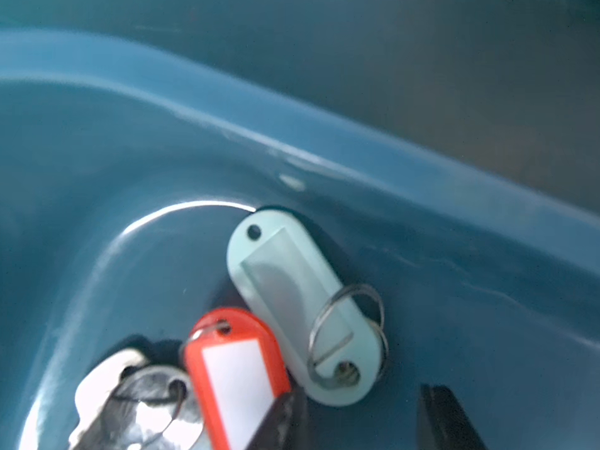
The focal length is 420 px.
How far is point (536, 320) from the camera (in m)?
0.11
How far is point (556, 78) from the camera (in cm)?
11.3
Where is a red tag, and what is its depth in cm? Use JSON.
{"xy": [230, 354], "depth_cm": 9.5}
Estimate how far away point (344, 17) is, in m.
0.11
